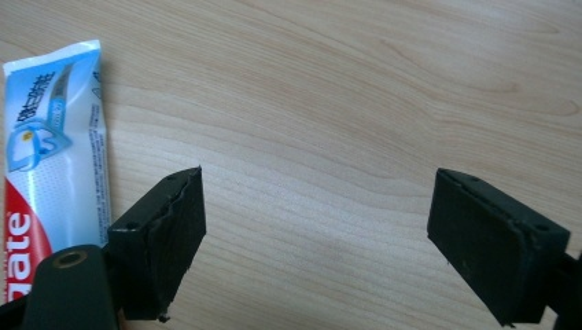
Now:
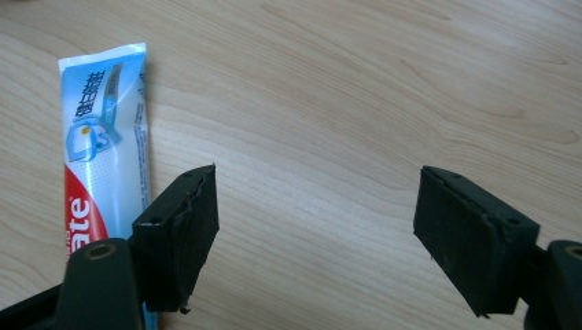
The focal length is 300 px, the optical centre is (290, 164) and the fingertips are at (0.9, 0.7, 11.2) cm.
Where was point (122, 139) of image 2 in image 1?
[73, 144]
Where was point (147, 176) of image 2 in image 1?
[105, 183]
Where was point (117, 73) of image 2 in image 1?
[67, 73]
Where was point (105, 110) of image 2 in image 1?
[51, 113]
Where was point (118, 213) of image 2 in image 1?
[71, 225]
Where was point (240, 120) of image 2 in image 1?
[209, 115]
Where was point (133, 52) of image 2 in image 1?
[86, 51]
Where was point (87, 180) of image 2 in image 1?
[28, 191]
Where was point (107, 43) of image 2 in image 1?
[59, 43]
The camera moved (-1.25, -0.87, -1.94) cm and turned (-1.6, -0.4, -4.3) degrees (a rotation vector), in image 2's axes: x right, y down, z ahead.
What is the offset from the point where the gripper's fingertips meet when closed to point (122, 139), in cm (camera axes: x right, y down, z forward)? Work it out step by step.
Same point in image 1: (73, 144)
Lens distortion: small
Without the rotation = (73, 144) rotated by (1.6, 0.4, 4.3) degrees = (78, 120)
Parallax in x = 78 − 122 = -44 px
Pixels from centre = 78 − 290 = -212 px
Depth = (focal length × move right − pixels from centre × move ahead) ÷ parallax = (300 × (-1.25) − (-212) × (-1.94)) ÷ (-44) = (-375 − 411.28) ÷ (-44) = -786.28 ÷ (-44) = 17.9 cm
Right of the camera = (x − centre x) × depth ÷ focal length = (122 − 290) × 17.9 ÷ 300 = -10.0 cm
Down from the camera = (y − centre y) × depth ÷ focal length = (139 − 164) × 17.9 ÷ 300 = -1.5 cm
Offset = (right, down, depth) − fingertips = (-10.0, -1.5, 17.9) − (0.9, 0.7, 11.2) = (-10.9, -2.2, 6.7) cm
Would closing now pinch that exact spot? no
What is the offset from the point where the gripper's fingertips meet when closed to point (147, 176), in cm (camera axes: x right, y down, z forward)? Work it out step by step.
Same point in image 1: (105, 183)
Lens distortion: small
Without the rotation = (105, 183) rotated by (1.6, 0.4, 4.3) degrees = (107, 161)
Parallax in x = 107 − 147 = -40 px
Pixels from centre = 107 − 290 = -183 px
Depth = (focal length × move right − pixels from centre × move ahead) ÷ parallax = (300 × (-1.25) − (-183) × (-1.94)) ÷ (-40) = (-375 − 355.02) ÷ (-40) = -730.02 ÷ (-40) = 18.3 cm
Right of the camera = (x − centre x) × depth ÷ focal length = (147 − 290) × 18.3 ÷ 300 = -8.7 cm
Down from the camera = (y − centre y) × depth ÷ focal length = (176 − 164) × 18.3 ÷ 300 = 0.7 cm
Offset = (right, down, depth) − fingertips = (-8.7, 0.7, 18.3) − (0.9, 0.7, 11.2) = (-9.6, 0.0, 7.1) cm
Would closing now pinch that exact spot? no
